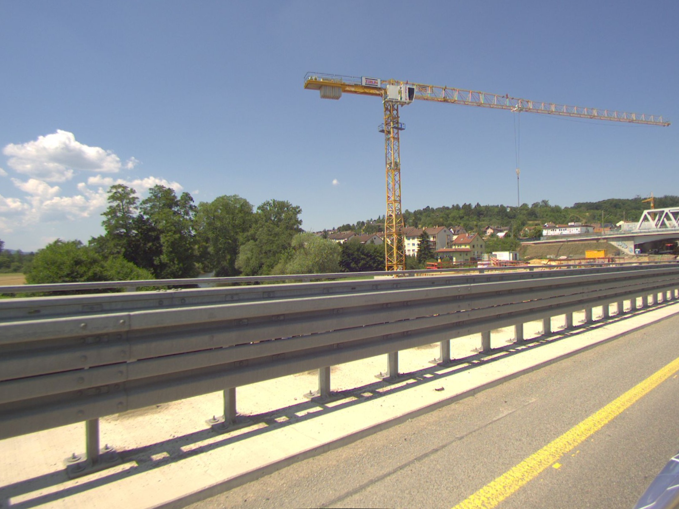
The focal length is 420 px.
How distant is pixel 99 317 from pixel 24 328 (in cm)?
414

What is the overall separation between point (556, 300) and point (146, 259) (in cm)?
6655

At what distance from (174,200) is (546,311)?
68.6m

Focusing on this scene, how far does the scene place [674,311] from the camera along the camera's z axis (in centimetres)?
997

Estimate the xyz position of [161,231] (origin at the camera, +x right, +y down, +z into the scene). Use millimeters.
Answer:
(-28063, -3445, 67031)

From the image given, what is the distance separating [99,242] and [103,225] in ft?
11.4

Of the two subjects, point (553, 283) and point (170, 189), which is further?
point (170, 189)

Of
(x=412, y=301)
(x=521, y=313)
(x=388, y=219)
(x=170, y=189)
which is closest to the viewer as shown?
(x=412, y=301)

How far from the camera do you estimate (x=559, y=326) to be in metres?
7.99

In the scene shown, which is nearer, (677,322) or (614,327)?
(614,327)

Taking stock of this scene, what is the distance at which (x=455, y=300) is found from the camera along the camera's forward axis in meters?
5.11

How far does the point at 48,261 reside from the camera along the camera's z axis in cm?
3379

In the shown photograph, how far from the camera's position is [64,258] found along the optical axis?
110 feet

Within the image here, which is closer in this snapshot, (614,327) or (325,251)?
(614,327)

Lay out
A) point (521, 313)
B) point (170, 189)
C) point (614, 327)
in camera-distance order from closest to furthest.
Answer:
point (521, 313) → point (614, 327) → point (170, 189)

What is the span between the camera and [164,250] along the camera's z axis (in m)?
65.1

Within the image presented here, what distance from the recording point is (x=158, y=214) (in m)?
64.8

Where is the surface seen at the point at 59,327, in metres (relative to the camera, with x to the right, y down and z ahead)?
(-18.44, 4.60, 28.12)

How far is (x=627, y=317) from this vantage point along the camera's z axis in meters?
9.02

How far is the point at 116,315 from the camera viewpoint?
99.3ft

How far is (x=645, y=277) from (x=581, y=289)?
12.8 ft

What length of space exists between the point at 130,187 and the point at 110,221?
19.6ft

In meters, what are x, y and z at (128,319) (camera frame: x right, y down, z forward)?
(-15.22, 4.49, 30.77)
